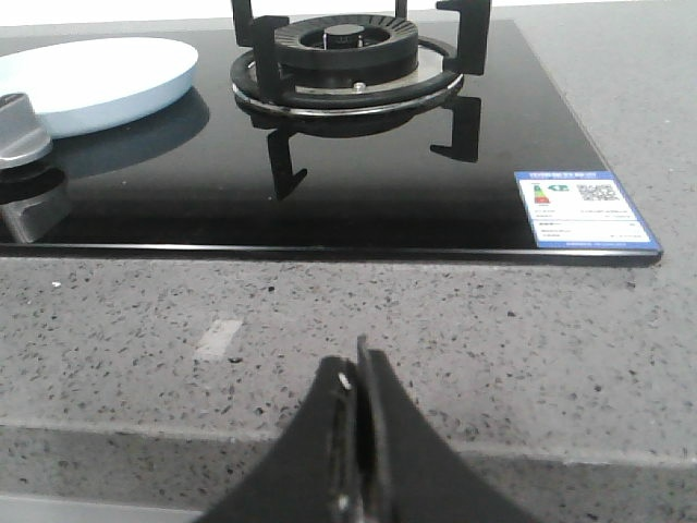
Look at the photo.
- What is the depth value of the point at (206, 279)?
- 22.0 cm or so.
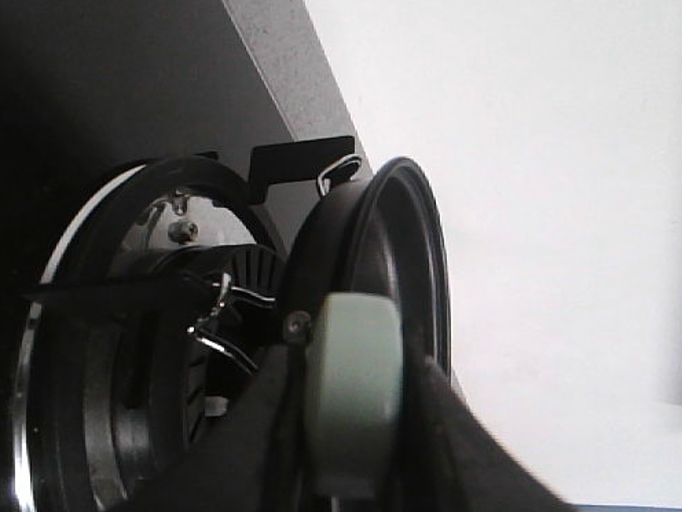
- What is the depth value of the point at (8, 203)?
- 19.5 cm or so.
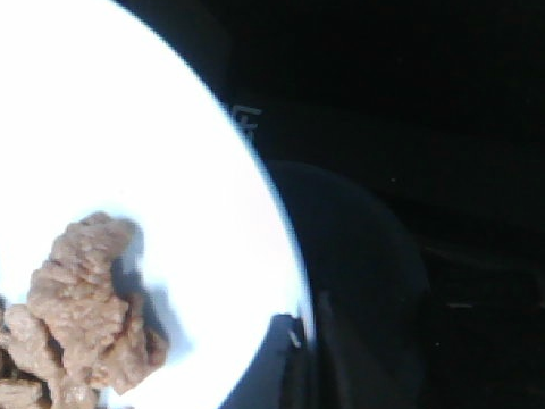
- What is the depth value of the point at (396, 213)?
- 19.3 cm or so.
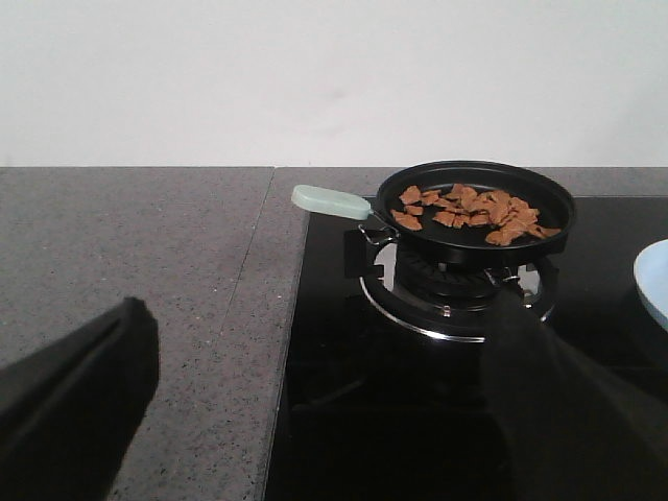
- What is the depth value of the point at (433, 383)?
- 37.8 cm or so.
